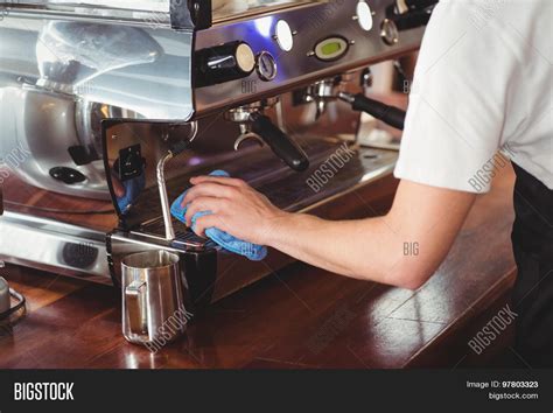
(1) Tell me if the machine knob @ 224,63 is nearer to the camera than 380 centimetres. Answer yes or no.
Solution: Yes
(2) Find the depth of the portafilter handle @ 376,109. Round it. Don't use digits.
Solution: Two hundred forty-seven centimetres
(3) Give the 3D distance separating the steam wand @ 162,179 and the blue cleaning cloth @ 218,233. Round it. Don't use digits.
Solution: Fifteen centimetres
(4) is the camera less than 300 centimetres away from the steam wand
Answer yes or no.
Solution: Yes
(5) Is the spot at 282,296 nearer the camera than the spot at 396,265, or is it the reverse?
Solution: The spot at 396,265
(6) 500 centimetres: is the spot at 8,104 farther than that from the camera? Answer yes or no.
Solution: No
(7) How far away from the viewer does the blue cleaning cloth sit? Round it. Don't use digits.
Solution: Two hundred twelve centimetres
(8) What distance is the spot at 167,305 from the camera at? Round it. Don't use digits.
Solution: Two hundred thirteen centimetres
